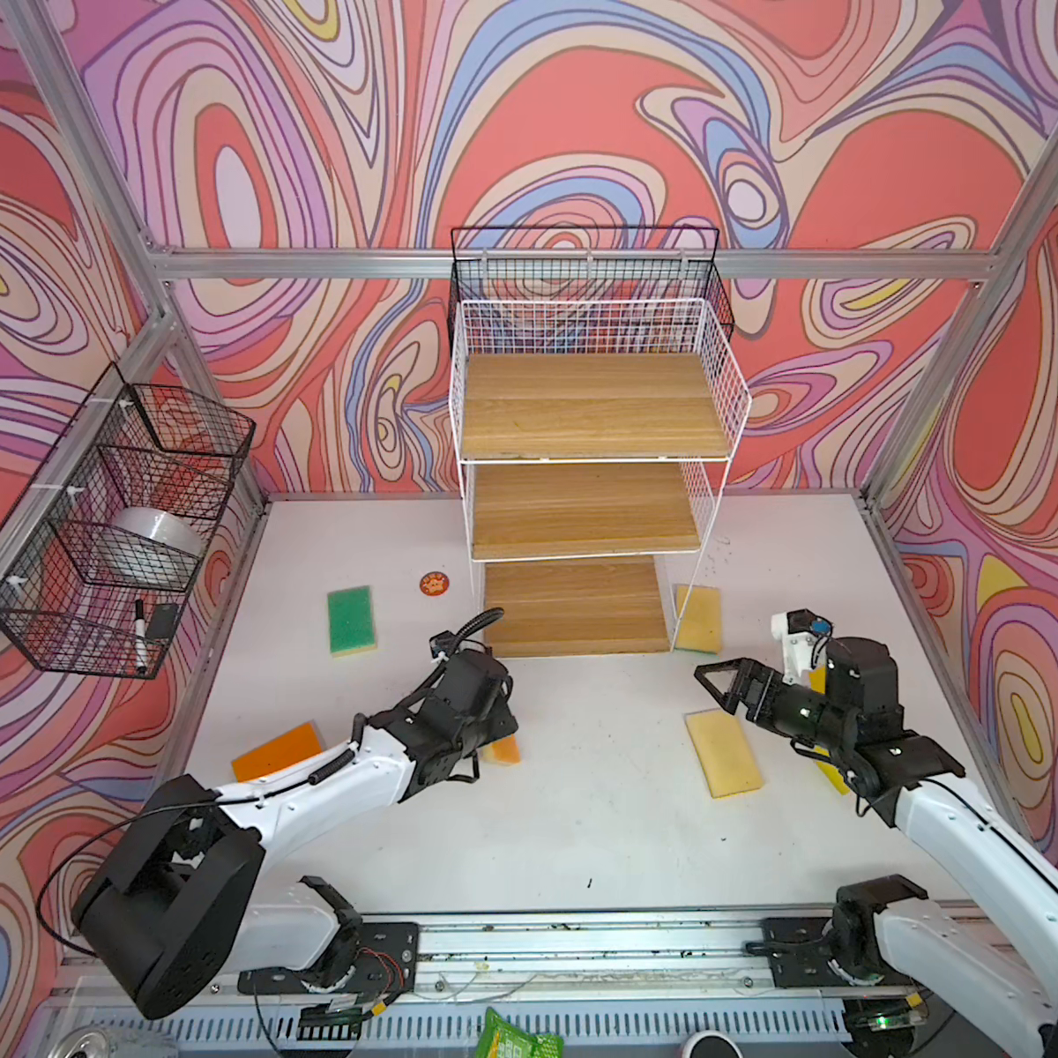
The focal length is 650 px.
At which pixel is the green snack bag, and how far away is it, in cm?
(497, 1038), 68.2 cm
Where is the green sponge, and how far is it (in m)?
(350, 610), 1.048 m
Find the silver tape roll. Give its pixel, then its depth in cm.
(153, 534), 74.0 cm
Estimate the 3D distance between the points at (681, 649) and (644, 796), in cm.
23.9
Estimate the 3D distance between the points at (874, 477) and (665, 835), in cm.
82.0
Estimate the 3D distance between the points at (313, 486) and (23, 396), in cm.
56.0
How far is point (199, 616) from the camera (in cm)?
107.0
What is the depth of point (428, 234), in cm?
92.3
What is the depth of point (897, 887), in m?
0.675
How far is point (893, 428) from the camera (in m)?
1.195
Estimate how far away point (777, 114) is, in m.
0.822
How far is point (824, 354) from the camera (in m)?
1.070
